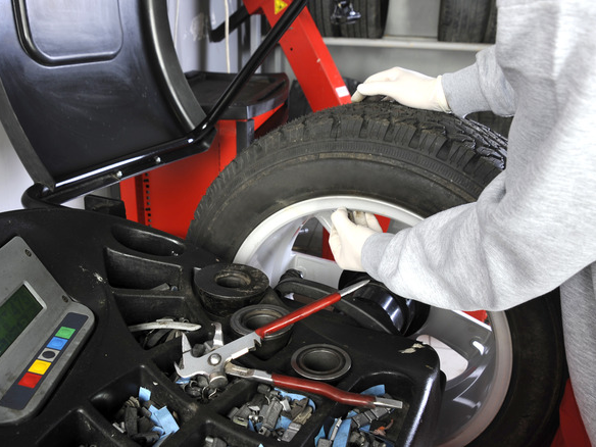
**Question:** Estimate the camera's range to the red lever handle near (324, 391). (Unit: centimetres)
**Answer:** 75.0 cm

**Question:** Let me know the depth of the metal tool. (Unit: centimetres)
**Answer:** 80.4 cm

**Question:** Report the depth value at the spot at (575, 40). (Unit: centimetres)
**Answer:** 55.6 cm

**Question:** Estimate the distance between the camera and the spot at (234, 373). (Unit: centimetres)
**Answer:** 77.3 cm

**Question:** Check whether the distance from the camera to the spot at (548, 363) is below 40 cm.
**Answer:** no

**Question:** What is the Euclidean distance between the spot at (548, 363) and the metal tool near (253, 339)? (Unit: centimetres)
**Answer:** 36.5 cm

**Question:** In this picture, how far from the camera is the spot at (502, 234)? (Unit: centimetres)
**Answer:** 63.1 cm

